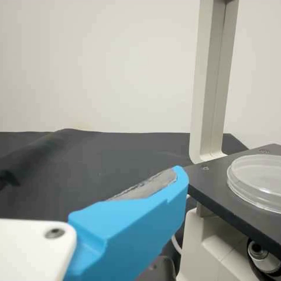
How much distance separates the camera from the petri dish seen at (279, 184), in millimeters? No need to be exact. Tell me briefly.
207mm, roughly.

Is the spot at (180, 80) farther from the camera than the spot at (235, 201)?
Yep.

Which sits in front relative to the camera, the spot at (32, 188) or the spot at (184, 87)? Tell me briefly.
The spot at (32, 188), it seems.

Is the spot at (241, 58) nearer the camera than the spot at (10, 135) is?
Yep.

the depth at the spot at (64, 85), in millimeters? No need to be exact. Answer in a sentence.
The spot at (64, 85) sits about 816mm away.

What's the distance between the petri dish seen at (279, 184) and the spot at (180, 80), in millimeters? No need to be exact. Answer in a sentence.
I get 619mm.

